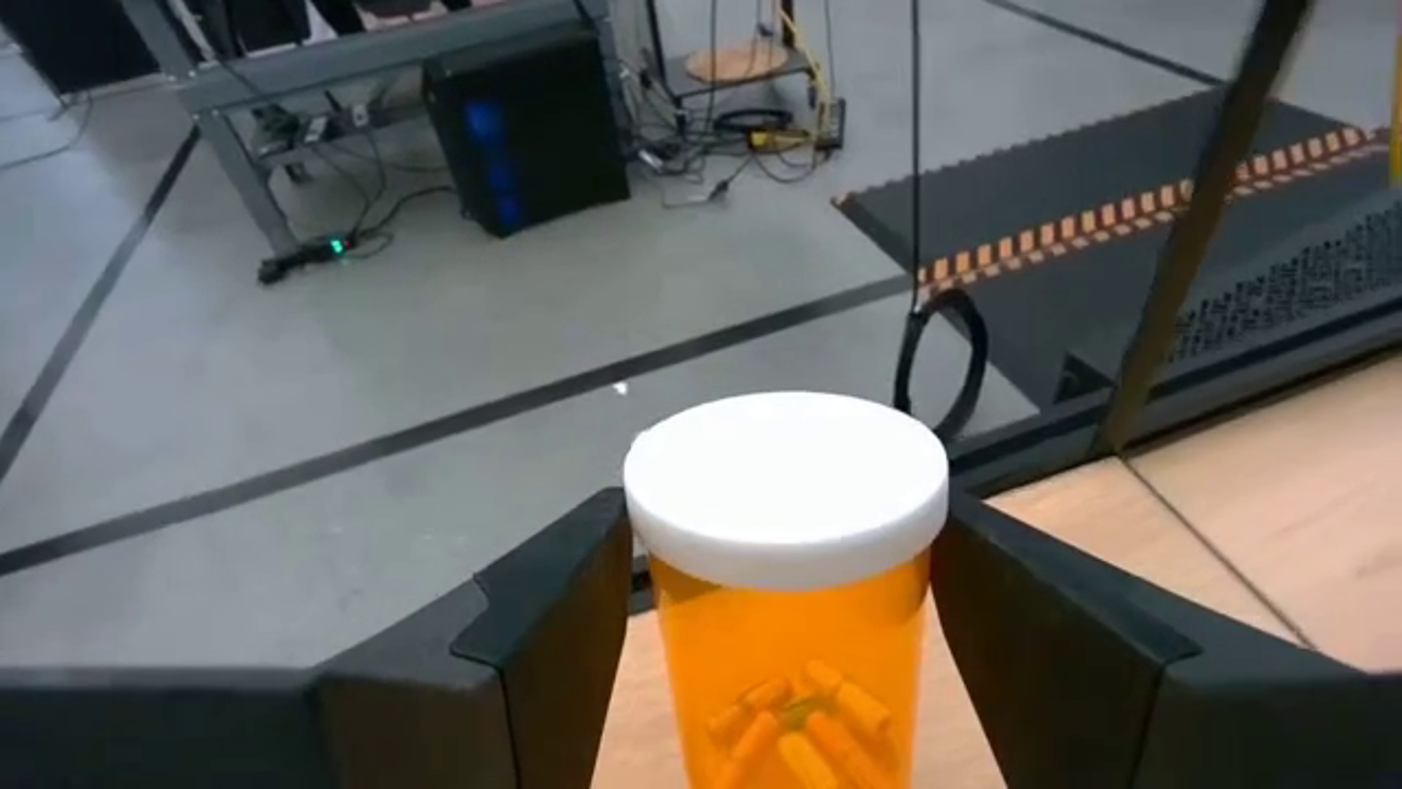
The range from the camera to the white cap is 92 millimeters.
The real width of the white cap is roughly 41 millimeters.
